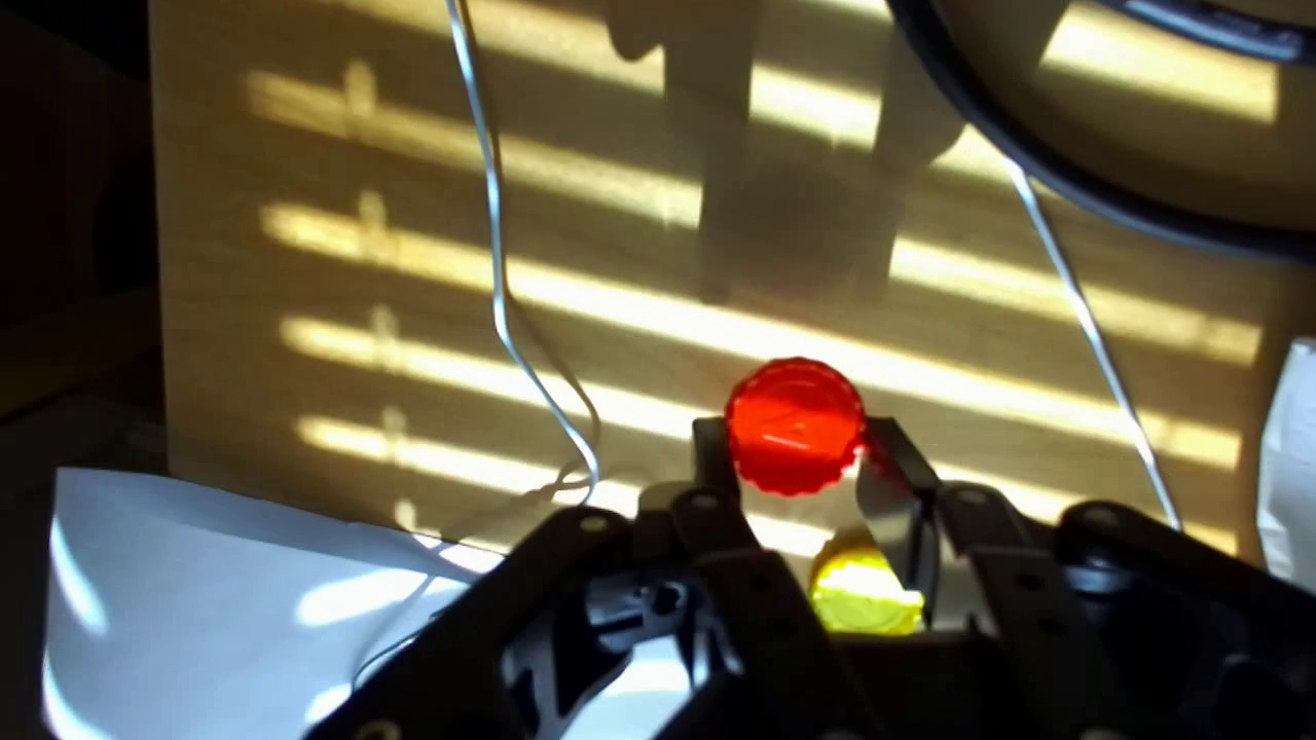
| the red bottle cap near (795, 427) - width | 2.9 cm |
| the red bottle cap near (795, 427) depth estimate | 15.7 cm |
